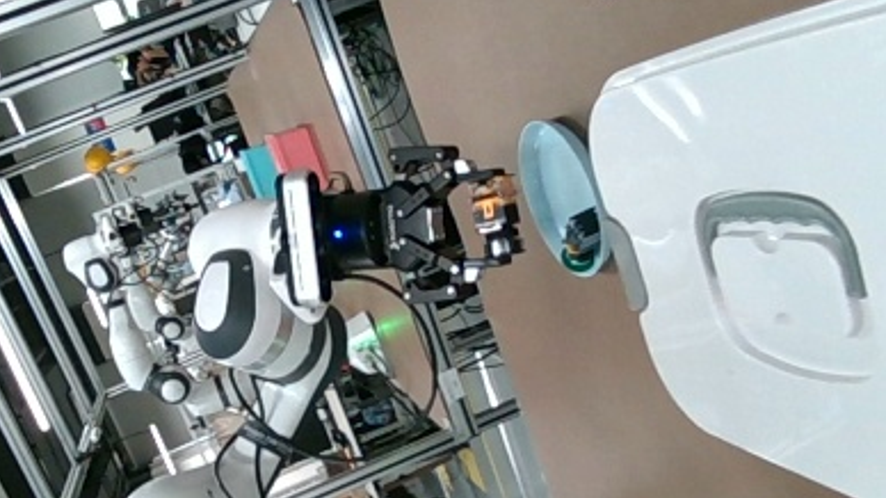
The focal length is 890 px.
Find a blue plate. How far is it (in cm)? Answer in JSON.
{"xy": [549, 183], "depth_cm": 103.7}
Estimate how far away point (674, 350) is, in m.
0.560
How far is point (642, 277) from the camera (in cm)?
56.1
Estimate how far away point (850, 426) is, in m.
0.417
